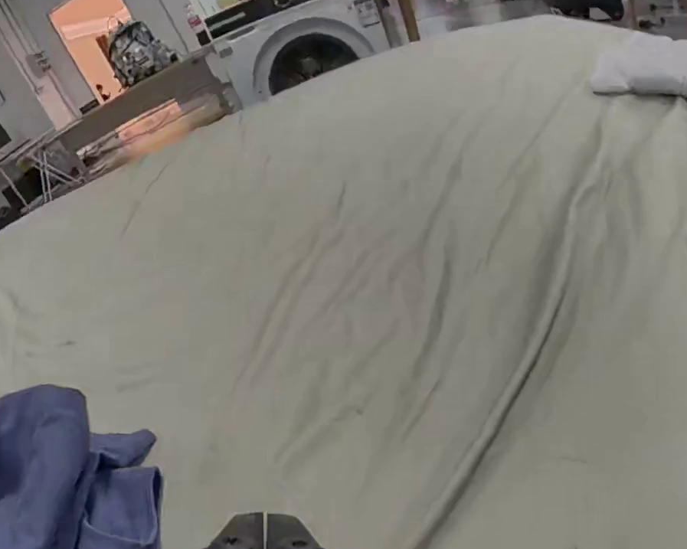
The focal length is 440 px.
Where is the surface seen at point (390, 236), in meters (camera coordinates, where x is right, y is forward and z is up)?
(0.041, 0.378, 0.033)

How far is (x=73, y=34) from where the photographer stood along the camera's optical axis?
16.769ft

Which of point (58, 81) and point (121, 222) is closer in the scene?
point (121, 222)

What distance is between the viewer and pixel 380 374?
0.27 metres

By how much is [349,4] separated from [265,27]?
0.31 m

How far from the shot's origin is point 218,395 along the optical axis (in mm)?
290

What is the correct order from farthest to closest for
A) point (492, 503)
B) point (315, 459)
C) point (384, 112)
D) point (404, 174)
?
point (384, 112), point (404, 174), point (315, 459), point (492, 503)

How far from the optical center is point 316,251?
0.39 meters

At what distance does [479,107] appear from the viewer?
0.55 metres

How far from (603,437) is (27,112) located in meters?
6.96

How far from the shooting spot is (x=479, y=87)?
23.95 inches

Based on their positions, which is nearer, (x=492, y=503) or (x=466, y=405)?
(x=492, y=503)

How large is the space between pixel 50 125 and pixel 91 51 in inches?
53.91

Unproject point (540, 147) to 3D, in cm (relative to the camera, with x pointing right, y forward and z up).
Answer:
(20.6, 41.8, 13.3)

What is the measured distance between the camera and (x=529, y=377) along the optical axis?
233 millimetres

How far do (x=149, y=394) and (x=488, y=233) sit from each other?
0.980 feet

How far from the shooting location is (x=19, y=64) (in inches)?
177.75

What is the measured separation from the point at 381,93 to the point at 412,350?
0.58 m

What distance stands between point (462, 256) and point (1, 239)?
1261 mm

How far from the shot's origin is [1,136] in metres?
4.40

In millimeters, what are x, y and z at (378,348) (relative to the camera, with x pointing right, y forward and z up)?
(24, 284, -48)

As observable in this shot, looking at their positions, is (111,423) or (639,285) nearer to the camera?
(639,285)

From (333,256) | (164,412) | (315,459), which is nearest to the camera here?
(315,459)
